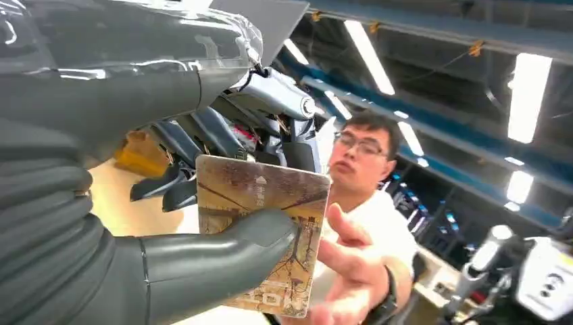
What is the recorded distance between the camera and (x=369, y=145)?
697 mm

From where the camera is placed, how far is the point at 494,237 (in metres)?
1.621

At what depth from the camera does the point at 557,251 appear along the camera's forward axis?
143.0 cm
